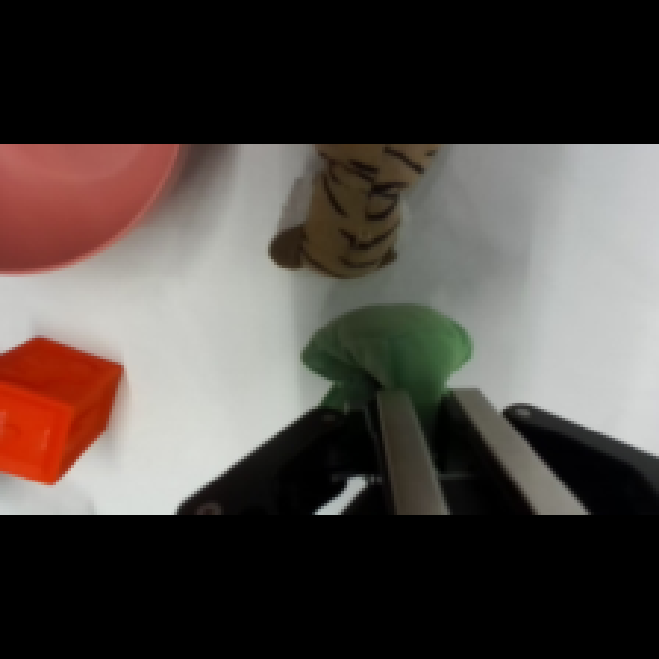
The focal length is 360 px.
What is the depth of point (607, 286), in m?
0.221
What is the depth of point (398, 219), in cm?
15.5
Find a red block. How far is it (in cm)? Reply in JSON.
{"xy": [57, 401], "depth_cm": 18.9}
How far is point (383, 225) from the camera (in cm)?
15.0
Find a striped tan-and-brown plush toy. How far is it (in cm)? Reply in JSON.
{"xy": [351, 228], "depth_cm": 14.7}
